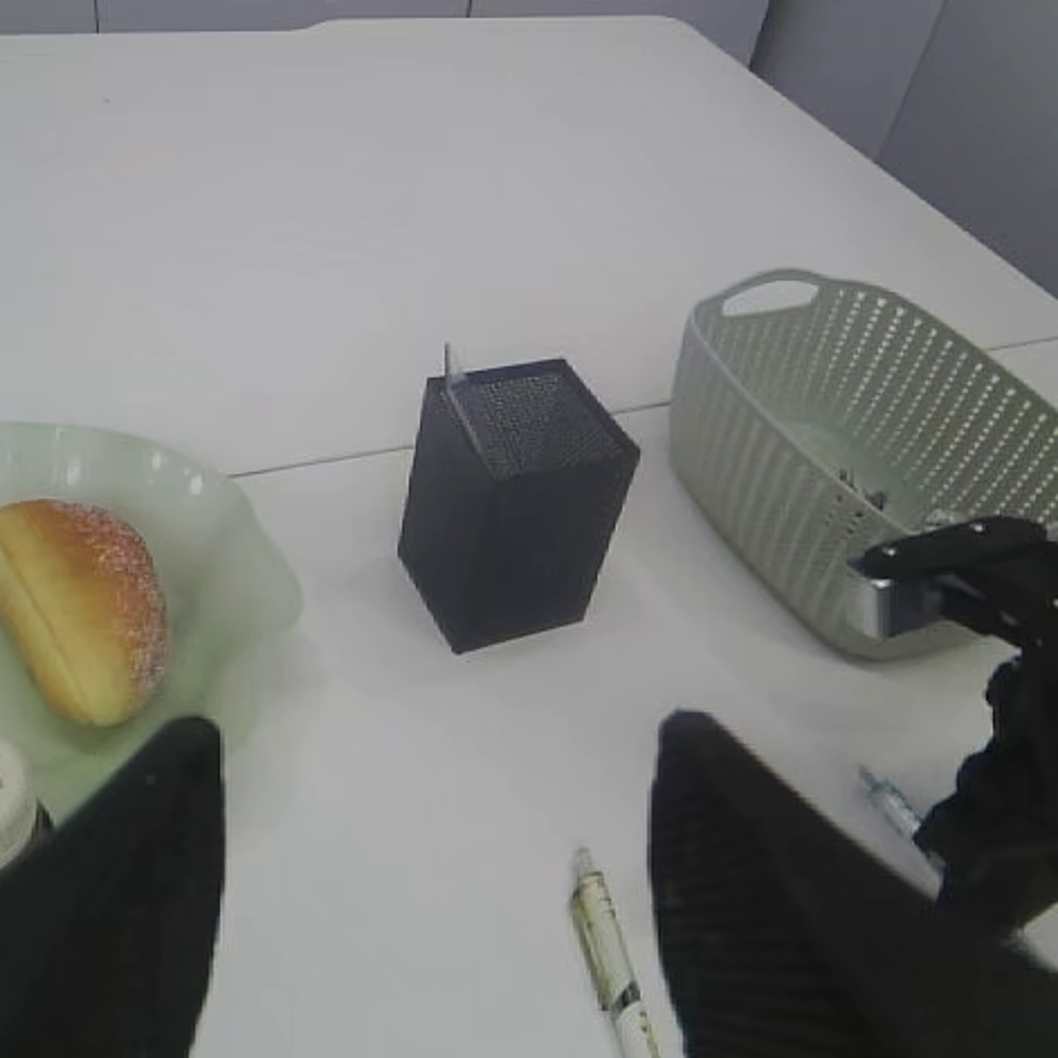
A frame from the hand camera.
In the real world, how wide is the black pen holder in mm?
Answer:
95
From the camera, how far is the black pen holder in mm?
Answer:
446
